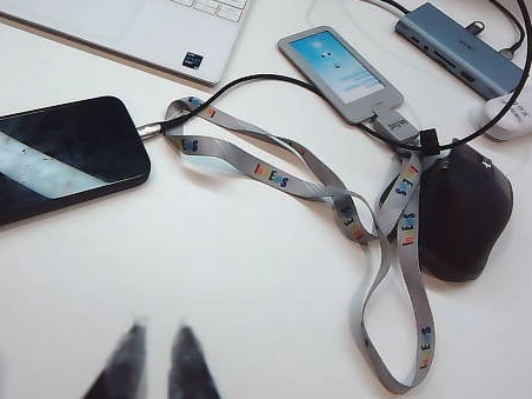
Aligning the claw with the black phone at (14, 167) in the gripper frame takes 5.0 in to the left and 5.2 in down.
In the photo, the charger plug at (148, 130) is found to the left of the gripper.
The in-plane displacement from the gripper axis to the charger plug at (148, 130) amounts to 1.7 in to the left and 5.3 in down.
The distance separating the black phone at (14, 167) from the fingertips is 11.5 in.
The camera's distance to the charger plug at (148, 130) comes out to 16.0 in.
